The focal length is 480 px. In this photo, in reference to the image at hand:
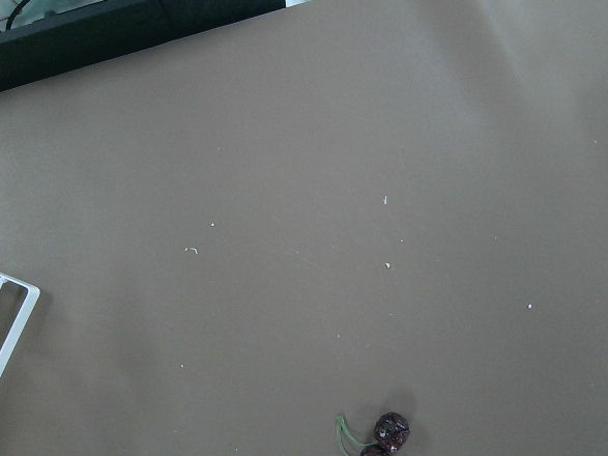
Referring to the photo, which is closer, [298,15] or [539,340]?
[539,340]

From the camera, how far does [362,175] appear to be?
1.339 ft

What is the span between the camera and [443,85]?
1.389 ft

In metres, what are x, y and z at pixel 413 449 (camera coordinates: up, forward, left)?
(-0.167, 0.362, -0.083)

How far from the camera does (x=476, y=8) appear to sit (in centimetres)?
43.8

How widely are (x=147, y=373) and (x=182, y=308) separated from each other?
0.056 m

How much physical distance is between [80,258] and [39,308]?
0.162 feet

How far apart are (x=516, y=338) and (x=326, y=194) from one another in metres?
0.190

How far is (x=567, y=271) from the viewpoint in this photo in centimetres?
38.6

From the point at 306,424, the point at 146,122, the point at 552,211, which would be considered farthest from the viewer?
the point at 146,122

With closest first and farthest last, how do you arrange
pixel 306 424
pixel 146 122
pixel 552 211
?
pixel 306 424, pixel 552 211, pixel 146 122

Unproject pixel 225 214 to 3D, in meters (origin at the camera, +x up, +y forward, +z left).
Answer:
(0.012, 0.405, 0.066)

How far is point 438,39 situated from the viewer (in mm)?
433

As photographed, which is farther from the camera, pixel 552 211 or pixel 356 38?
pixel 356 38

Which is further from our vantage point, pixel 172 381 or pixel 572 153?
pixel 572 153

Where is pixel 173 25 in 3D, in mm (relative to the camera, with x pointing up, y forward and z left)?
(180, 430, 116)

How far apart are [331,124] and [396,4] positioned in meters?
0.134

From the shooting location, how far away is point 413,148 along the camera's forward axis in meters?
0.412

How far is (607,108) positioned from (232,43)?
33.8cm

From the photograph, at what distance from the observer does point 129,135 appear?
0.422 m

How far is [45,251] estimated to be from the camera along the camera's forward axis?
403 millimetres

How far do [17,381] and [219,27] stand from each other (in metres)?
0.346

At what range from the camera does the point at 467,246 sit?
39.3 centimetres
